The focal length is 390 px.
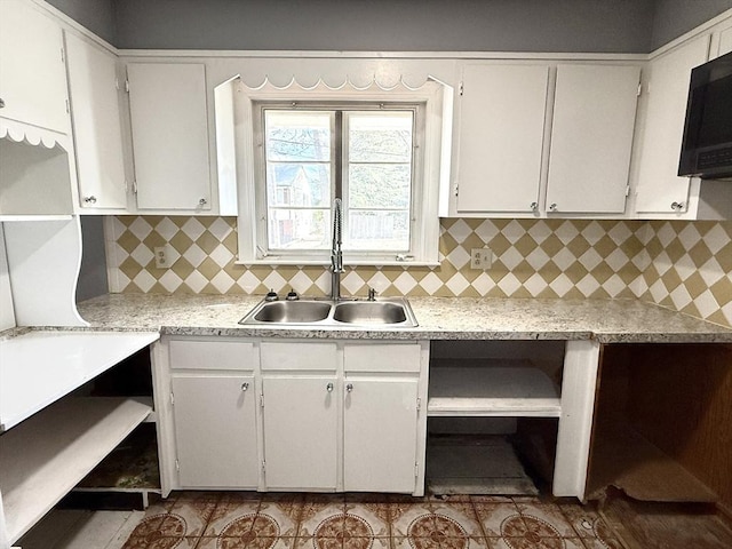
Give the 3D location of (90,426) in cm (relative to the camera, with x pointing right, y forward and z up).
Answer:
(-113, 160, -62)

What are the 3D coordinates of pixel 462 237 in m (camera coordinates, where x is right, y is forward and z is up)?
(0.56, 2.25, 0.21)

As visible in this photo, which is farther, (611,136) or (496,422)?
(496,422)

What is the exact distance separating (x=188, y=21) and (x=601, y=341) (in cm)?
245

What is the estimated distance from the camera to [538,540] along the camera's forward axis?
5.48ft

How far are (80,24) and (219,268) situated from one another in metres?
1.26

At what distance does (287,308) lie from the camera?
218cm

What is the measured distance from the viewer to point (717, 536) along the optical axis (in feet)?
5.35

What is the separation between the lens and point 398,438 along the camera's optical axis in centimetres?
178

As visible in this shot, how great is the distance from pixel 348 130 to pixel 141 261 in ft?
4.66

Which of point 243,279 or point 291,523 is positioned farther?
point 243,279

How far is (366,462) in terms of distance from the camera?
1.81m

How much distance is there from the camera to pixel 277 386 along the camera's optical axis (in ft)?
5.75

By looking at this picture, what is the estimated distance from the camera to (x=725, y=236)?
5.73ft

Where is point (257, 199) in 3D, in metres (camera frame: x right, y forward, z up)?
(-0.63, 2.27, 0.44)

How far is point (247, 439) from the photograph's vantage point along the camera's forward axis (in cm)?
179

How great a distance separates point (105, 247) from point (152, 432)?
1.08 meters

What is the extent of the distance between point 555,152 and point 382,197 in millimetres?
919

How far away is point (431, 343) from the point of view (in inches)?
90.0

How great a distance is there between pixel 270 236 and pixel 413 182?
2.95ft

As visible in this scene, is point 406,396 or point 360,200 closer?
point 406,396
